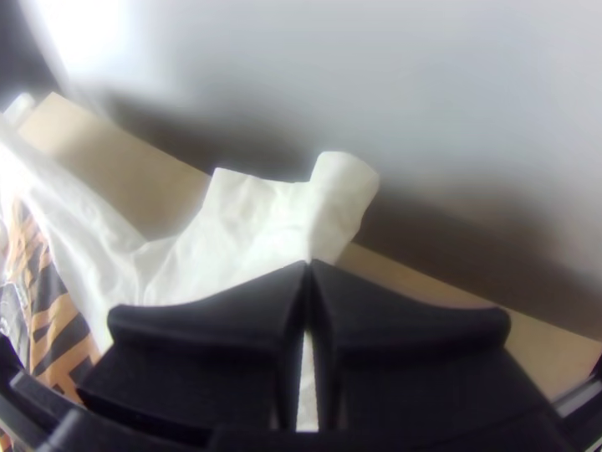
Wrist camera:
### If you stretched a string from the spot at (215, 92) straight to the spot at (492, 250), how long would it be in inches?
15.7 inches

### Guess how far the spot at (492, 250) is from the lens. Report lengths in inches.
11.5 inches

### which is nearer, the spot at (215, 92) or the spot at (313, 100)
the spot at (313, 100)

